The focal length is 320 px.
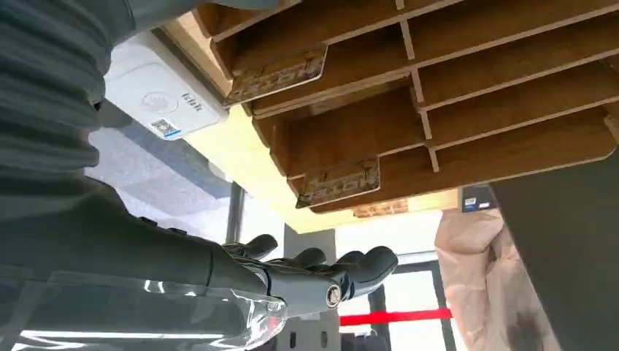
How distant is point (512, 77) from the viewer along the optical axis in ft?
0.54

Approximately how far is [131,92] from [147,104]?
0.058 ft

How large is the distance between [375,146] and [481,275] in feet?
2.21

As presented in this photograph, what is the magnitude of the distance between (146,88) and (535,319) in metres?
0.82

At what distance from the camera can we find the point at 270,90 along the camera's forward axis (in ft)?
0.49

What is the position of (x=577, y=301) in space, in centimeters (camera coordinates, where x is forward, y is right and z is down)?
(18.9, 16.2, 7.5)

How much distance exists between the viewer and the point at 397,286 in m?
3.38

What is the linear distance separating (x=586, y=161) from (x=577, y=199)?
0.224 feet

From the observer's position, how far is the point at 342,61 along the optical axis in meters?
0.19

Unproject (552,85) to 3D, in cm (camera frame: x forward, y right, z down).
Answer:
(17.7, 13.8, -5.2)

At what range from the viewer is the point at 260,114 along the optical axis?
0.660ft

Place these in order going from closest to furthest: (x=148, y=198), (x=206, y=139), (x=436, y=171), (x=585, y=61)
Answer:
1. (x=585, y=61)
2. (x=436, y=171)
3. (x=206, y=139)
4. (x=148, y=198)

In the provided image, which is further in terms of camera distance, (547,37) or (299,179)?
(299,179)

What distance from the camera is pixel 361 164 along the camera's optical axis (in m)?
0.21

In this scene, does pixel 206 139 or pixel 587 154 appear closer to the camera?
pixel 587 154

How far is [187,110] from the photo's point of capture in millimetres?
298

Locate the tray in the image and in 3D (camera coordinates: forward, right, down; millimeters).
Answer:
(467, 96), at (171, 86, -44)

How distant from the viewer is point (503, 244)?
0.71 m
